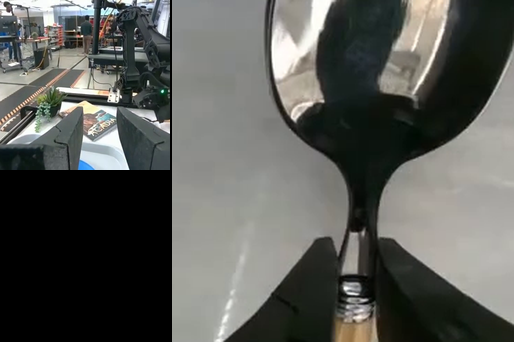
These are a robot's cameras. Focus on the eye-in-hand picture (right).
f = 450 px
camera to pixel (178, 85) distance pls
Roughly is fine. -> 0.12 metres.
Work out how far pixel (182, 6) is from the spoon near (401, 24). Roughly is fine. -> 0.05 metres.
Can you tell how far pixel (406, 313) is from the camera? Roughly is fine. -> 0.07 metres.
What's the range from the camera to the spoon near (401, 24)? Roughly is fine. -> 0.10 metres.
